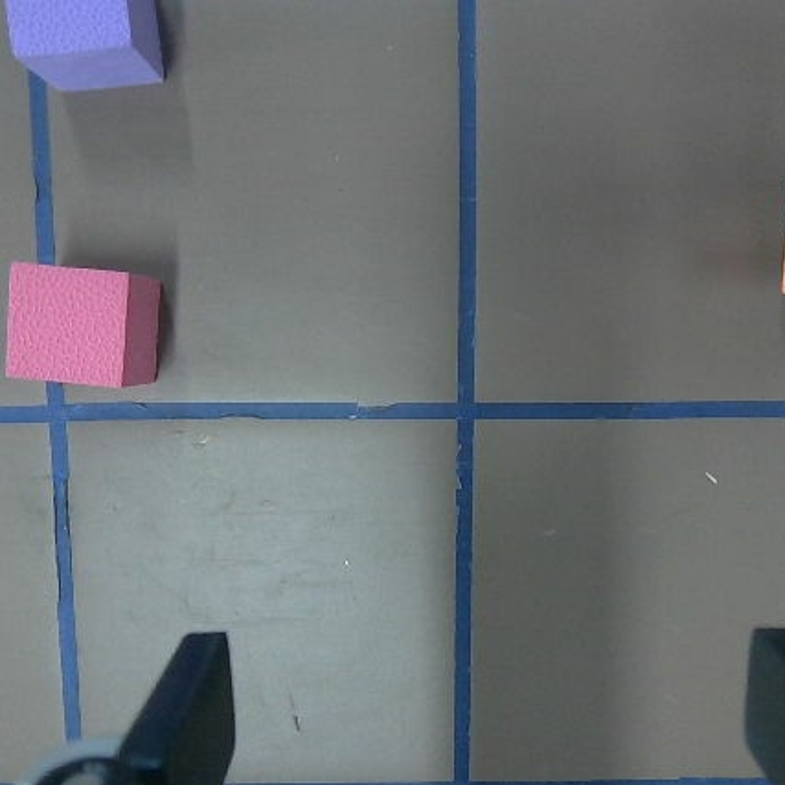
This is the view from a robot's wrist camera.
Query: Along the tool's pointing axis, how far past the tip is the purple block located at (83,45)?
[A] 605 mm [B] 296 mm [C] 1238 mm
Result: [B] 296 mm
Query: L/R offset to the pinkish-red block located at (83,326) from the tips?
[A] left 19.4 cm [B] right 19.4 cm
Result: [A] left 19.4 cm
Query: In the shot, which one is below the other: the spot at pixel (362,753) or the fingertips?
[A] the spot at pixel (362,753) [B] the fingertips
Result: [A] the spot at pixel (362,753)
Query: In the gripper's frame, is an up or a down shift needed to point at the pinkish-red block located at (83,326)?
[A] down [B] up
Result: [B] up
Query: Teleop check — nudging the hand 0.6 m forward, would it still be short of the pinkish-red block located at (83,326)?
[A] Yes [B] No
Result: [B] No
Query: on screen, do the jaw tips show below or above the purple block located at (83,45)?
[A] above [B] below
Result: [B] below
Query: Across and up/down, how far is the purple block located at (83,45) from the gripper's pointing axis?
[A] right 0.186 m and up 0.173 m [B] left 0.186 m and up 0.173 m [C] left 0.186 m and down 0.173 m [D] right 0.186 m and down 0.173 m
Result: [B] left 0.186 m and up 0.173 m
